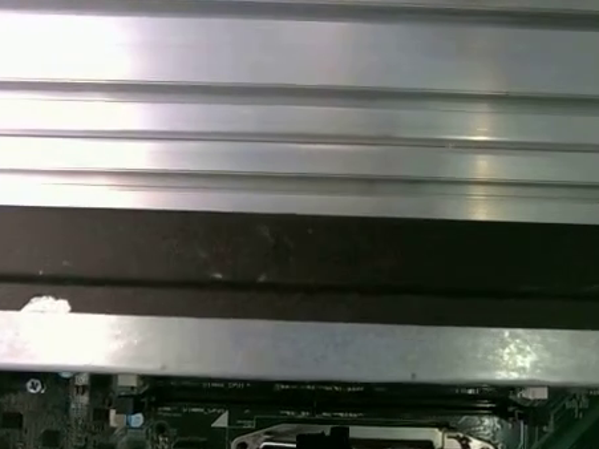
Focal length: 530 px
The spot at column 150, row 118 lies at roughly 24.1cm from the camera.
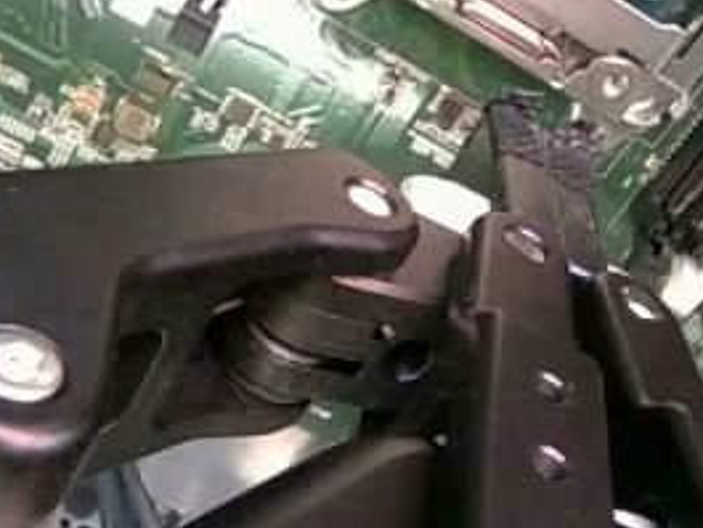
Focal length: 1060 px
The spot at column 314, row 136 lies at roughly 20.8cm from the camera.
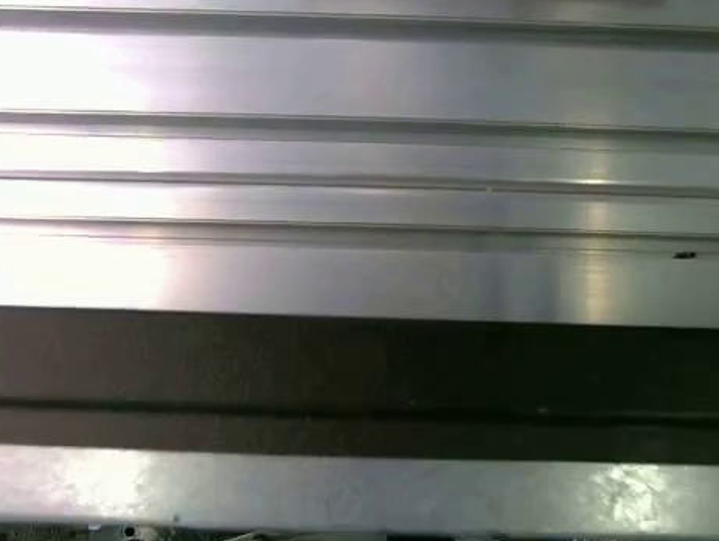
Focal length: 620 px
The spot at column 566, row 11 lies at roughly 23.6cm from the camera.
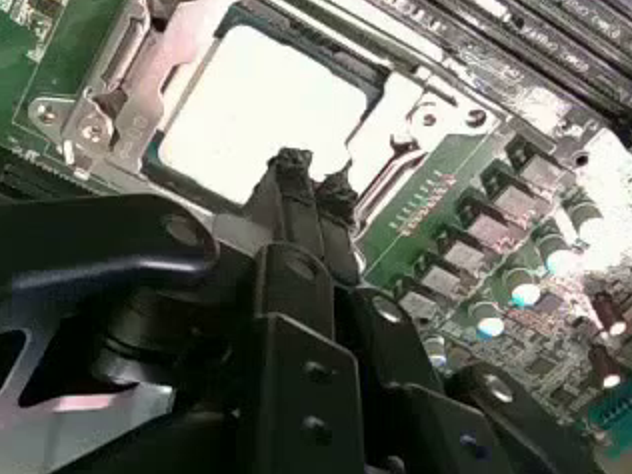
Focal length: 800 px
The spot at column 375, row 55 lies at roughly 23.1cm from the camera.
